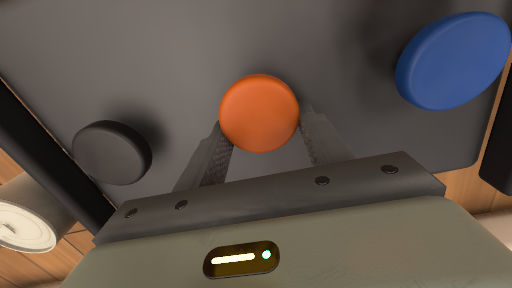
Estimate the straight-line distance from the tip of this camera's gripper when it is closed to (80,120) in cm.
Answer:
16.8

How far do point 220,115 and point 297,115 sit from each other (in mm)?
56

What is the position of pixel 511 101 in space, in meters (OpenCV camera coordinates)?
(0.204, -0.034, 0.163)

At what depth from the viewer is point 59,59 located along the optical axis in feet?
0.533

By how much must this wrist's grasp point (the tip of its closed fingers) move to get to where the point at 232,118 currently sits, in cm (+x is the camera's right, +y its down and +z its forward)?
(-2.4, 0.1, -3.6)

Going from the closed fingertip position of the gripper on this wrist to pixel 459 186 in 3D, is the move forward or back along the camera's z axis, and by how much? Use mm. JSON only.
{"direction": "forward", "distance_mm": 91}

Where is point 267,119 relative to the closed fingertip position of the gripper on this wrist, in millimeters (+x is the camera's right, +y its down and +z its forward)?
(2, 2, -36)

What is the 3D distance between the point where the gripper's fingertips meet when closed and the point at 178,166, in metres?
0.101

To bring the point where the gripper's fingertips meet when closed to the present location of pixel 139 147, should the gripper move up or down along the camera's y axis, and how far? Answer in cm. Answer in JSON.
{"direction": "down", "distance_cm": 2.2}

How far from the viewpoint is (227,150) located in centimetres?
16.2

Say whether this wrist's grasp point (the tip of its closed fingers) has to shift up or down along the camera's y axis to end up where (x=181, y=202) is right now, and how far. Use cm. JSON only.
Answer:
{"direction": "down", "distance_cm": 4.1}

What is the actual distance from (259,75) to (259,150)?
0.056m

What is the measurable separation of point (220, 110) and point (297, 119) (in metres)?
0.056

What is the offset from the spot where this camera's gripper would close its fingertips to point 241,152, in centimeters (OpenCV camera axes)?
(-2.1, 2.8, 1.8)

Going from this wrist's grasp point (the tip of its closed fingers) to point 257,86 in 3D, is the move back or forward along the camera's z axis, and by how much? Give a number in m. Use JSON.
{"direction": "back", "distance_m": 0.048}

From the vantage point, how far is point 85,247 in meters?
0.362

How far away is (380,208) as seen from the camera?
52 mm

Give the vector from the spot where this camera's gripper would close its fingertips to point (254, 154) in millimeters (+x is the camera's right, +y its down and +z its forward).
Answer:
(-8, 30, 19)

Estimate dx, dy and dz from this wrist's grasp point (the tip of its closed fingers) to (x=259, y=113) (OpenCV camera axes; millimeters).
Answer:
(-4, -2, -38)

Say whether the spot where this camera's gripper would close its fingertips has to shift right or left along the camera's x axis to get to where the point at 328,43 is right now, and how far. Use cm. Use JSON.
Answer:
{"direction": "right", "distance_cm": 4.7}
